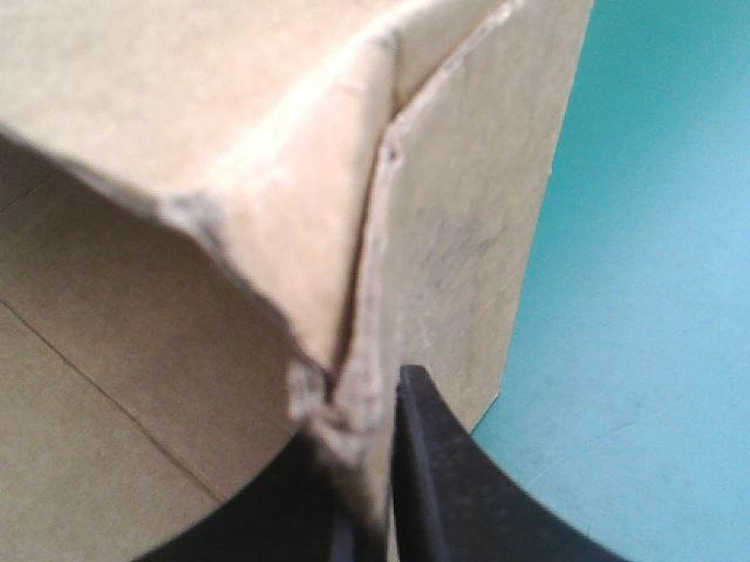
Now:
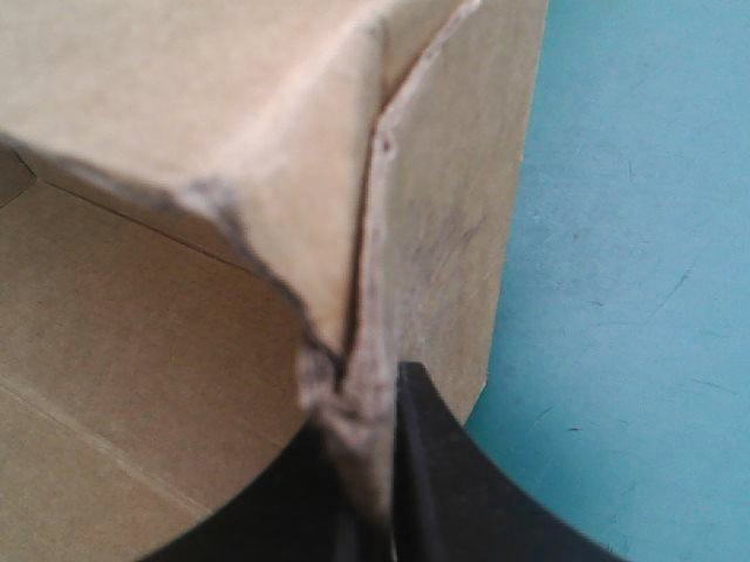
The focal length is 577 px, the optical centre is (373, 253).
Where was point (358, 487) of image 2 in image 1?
on the gripper
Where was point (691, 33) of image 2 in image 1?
[679, 391]
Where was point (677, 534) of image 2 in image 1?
out of view
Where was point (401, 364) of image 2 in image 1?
moved
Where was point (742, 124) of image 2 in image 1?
[716, 531]
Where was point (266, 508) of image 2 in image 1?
on the gripper
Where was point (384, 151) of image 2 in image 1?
moved
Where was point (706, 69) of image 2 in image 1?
[687, 442]
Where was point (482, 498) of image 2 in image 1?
on the gripper
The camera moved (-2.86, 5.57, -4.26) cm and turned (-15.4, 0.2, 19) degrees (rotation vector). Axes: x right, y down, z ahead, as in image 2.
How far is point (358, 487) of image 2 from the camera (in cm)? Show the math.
Match in image 1: it moves with the camera, so can't triangulate
Depth ≈ 7.7 cm
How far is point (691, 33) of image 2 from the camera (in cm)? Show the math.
Match in image 1: (679, 391)
Lens distortion: small
Corrected for the turn = (679, 391) rotated by (15.4, -0.2, -19) degrees = (678, 131)
Parallax in y = 131 − 33 = 98 px
Pixels from centre = 131 − 253 = -122 px
Depth = (focal length × move down − pixels from centre × move ahead) / parallax = (577 × 5.57 − (-122) × (-4.26)) / 98 = (3213.89 − 519.72) / 98 = 2694.17 / 98 = 27.5 cm
